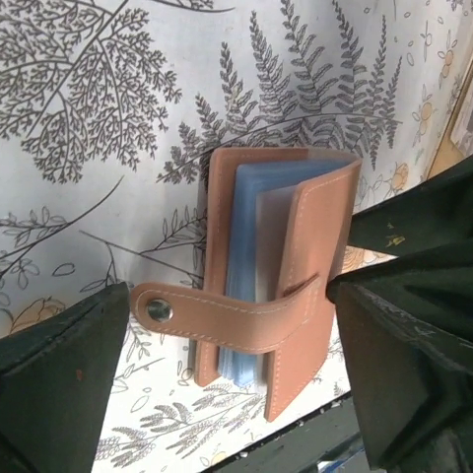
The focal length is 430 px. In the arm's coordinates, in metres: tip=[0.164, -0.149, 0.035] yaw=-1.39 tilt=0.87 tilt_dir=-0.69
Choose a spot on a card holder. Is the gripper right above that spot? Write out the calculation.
Card holder: pixel (279, 327)
Spot straight below the gripper: (233, 294)
Error right in the picture ≈ 0.007 m
Error up in the picture ≈ -0.009 m
Picture right, in the arm's axes = (cos(yaw), sin(yaw)) = (cos(-1.39), sin(-1.39)) = (0.180, -0.984)
Picture up, in the arm's axes = (-sin(yaw), cos(yaw)) = (0.984, 0.180)
Move = error right × picture right + error up × picture up = 0.007 × (0.180, -0.984) + (-0.009) × (0.984, 0.180) = (-0.008, -0.009) m
Target = tip + move = (0.164, -0.149) + (-0.008, -0.009) = (0.156, -0.158) m
Length of the move = √((-0.008)² + (-0.009)²) = 0.012 m
Lined up (within 0.02 m)? 0.012 < 0.02, so yes
